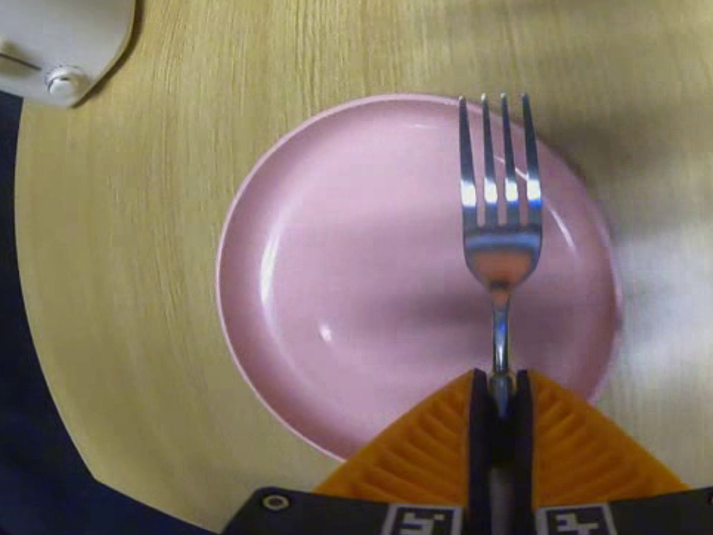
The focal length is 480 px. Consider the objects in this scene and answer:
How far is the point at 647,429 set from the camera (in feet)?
0.671

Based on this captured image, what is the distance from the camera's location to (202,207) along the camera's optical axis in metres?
0.314

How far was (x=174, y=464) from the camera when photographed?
1.241 feet

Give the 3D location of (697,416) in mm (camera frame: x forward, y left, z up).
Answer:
(192, -161, -97)

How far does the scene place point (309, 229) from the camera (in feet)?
0.864

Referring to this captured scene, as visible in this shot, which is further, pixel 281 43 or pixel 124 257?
pixel 124 257

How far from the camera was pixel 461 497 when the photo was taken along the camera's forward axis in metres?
0.088

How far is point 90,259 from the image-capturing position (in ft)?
1.271

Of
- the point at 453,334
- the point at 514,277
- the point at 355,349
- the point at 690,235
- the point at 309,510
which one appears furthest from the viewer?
the point at 355,349

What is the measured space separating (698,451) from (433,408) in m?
0.178

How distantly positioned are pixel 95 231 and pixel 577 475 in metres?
0.408

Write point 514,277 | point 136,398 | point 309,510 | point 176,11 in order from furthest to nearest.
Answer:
point 136,398 → point 176,11 → point 514,277 → point 309,510

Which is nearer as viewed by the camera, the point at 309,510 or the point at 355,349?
the point at 309,510

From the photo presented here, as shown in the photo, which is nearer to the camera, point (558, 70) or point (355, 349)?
point (558, 70)

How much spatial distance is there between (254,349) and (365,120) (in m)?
0.158

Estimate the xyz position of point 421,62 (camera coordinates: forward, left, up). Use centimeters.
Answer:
(23.6, -3.0, 12.5)

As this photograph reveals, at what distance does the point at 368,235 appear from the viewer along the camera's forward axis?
0.823 feet

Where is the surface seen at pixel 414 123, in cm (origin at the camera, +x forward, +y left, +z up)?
(22.3, -2.6, 7.9)

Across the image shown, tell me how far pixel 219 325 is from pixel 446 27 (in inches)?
9.97

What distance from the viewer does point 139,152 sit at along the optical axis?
1.128ft

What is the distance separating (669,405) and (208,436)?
312mm

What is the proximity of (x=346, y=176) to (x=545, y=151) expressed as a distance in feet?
0.343

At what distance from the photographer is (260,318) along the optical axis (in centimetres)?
27.9
